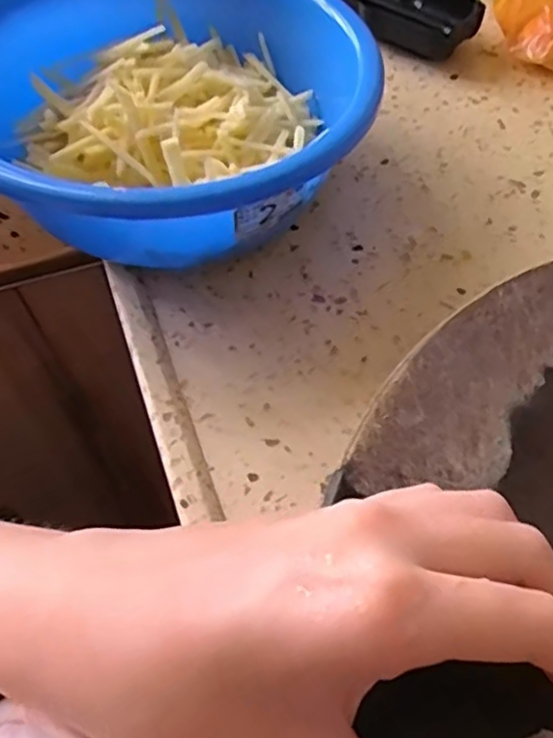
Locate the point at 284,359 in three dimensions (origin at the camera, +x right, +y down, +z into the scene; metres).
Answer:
(0.004, -0.004, 0.288)

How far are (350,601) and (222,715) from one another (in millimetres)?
36

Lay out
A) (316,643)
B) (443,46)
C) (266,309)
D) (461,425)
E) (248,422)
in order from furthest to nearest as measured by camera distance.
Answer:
1. (443,46)
2. (266,309)
3. (248,422)
4. (461,425)
5. (316,643)

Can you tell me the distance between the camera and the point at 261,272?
12.51 inches

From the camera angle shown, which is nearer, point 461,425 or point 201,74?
point 461,425

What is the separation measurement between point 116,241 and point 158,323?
0.041m

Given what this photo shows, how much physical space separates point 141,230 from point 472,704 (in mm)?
203

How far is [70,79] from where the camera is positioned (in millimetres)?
372

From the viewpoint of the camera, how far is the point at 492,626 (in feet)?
0.438

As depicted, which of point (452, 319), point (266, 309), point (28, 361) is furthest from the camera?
point (28, 361)

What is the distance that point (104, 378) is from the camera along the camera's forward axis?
0.524 m

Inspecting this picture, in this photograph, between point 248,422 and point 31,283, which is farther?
point 31,283

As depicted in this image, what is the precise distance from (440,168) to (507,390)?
176 mm

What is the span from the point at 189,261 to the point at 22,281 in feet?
0.601

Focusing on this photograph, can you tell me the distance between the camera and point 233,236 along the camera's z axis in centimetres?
28.9

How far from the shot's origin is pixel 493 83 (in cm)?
39.6

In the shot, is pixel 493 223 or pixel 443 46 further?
pixel 443 46

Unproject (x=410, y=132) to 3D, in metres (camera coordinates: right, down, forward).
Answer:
(0.077, -0.135, 0.373)

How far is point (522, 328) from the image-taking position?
0.238 metres

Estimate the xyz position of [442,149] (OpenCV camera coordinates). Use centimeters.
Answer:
(9.3, -12.3, 36.4)

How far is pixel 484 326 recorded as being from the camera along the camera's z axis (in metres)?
0.240

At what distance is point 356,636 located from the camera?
0.422 ft

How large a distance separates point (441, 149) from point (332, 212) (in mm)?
79
